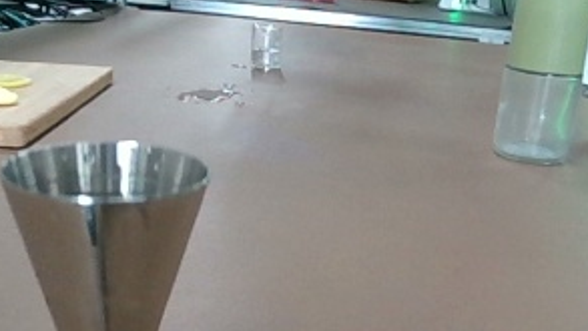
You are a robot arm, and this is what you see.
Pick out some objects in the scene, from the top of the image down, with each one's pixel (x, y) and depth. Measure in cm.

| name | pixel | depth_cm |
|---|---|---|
| small clear glass | [265, 37] | 126.3 |
| small clear glass | [534, 111] | 71.5 |

